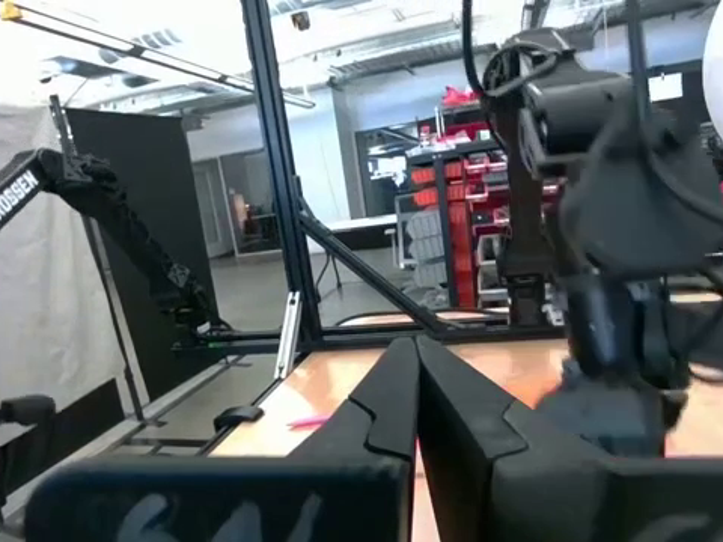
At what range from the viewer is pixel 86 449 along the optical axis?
2.247 m

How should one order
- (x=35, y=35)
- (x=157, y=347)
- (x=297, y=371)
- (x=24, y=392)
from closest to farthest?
(x=297, y=371) < (x=24, y=392) < (x=157, y=347) < (x=35, y=35)

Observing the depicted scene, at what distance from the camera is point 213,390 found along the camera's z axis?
2.861 metres

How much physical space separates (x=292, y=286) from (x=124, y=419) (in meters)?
2.126

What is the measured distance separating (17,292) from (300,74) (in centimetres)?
337.2

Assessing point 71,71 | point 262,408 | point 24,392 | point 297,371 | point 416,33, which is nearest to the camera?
point 262,408

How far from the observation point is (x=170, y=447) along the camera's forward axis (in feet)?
7.318

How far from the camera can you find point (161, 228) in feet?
9.342

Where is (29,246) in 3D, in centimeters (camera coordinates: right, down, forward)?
(-143.3, -10.7, 209.7)

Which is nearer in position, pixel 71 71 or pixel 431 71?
pixel 71 71

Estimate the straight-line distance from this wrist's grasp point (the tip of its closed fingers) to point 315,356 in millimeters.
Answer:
692

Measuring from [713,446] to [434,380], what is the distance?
453 mm

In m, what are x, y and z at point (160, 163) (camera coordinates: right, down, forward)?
(-1.195, -0.640, 2.900)

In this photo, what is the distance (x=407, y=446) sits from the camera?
60mm

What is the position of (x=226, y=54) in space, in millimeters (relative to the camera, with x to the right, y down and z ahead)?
(-1169, -1874, 4226)

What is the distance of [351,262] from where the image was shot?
0.777m

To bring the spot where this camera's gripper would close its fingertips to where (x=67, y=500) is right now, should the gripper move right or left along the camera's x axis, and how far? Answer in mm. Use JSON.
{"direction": "left", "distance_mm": 33}

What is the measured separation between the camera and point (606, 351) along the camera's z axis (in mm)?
276

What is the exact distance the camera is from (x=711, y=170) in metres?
0.213

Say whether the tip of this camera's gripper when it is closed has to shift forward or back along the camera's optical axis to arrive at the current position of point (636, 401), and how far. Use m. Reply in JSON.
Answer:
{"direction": "forward", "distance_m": 0.121}

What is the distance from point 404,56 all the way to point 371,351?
4.348 m

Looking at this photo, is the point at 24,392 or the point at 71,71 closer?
the point at 24,392

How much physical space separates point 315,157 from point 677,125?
4678 mm

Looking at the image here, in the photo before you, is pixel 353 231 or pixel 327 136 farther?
pixel 327 136

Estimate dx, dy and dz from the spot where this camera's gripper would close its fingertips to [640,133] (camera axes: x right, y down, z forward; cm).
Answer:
(11.5, -8.2, 11.0)

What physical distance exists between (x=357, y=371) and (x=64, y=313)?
6.679 ft

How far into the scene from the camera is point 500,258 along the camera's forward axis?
711 millimetres
